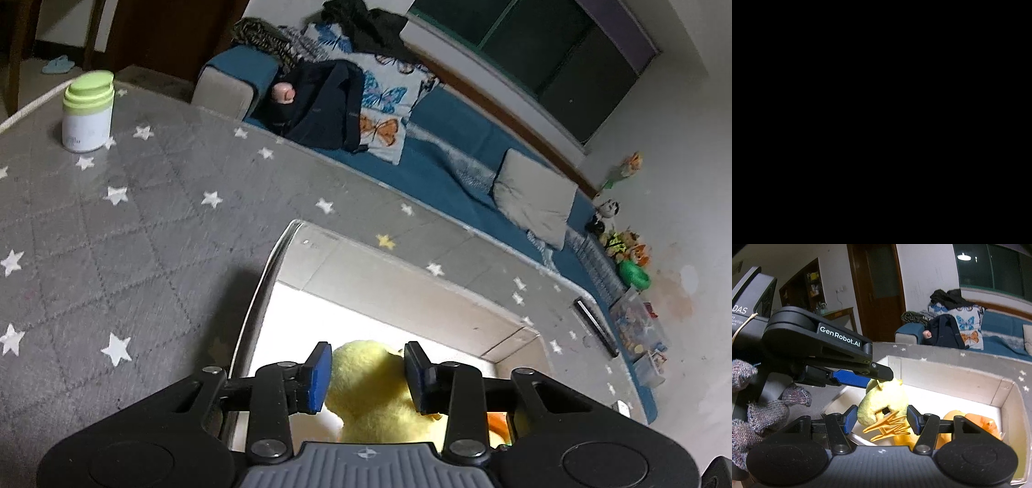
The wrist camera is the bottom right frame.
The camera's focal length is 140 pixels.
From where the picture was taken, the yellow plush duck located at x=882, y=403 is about 13.4 centimetres away.
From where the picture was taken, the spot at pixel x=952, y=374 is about 24.1 centimetres away.
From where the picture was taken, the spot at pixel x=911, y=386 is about 30.7 centimetres away.
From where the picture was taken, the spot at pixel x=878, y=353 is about 51.0 centimetres away.
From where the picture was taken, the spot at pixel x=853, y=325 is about 240.4 centimetres away.
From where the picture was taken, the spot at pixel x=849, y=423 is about 9.8 centimetres away.
